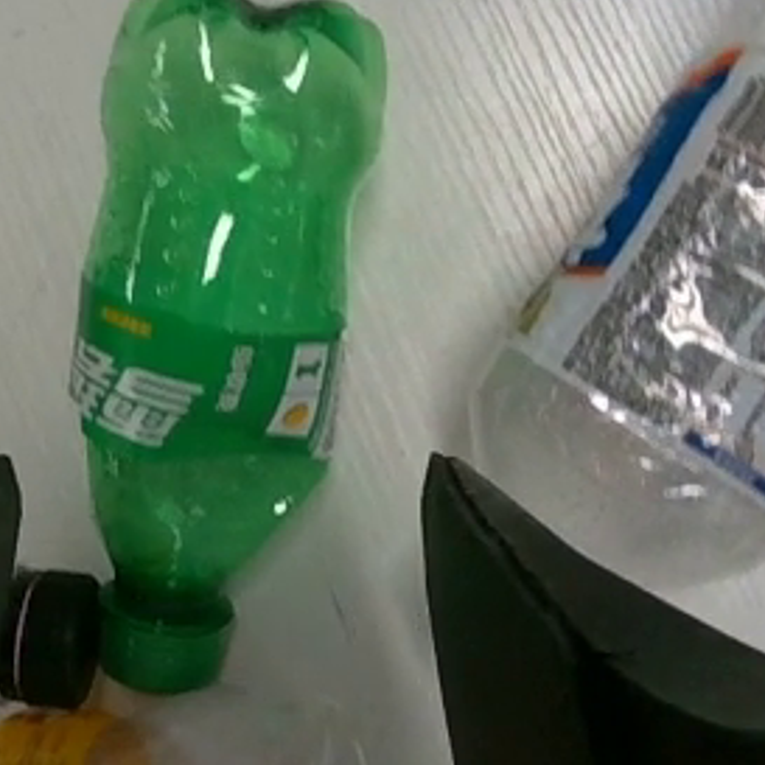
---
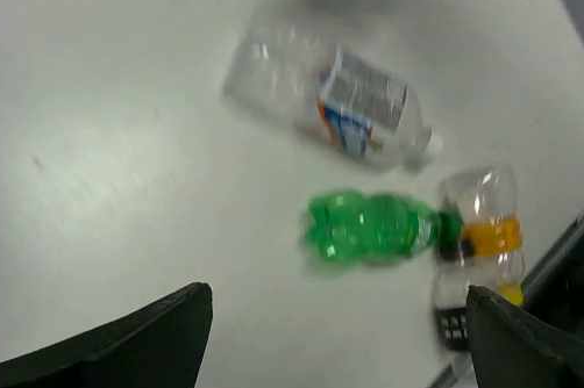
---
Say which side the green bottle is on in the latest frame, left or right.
right
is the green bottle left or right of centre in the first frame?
left
